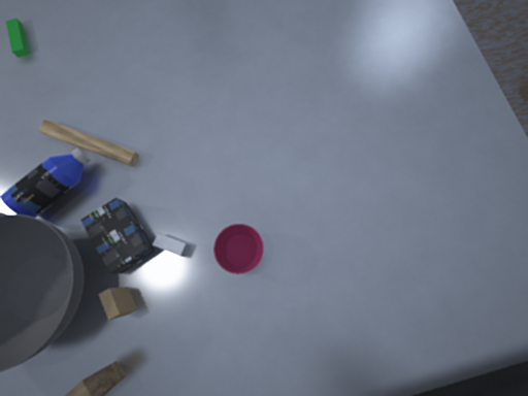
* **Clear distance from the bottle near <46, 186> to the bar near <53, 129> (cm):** 1.0
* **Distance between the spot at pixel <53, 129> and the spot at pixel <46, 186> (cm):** 13.5
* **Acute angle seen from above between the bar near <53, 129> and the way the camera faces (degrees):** 69
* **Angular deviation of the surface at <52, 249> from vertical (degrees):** 56
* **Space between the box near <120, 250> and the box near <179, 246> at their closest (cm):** 0.6
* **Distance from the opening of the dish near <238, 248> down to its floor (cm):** 3.2
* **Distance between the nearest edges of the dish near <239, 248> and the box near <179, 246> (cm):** 4.8
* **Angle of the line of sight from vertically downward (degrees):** 15
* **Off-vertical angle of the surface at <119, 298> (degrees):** 1
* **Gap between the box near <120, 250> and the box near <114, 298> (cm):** 2.4
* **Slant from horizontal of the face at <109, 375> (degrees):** 90
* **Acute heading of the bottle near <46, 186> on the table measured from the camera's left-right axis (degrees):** 45
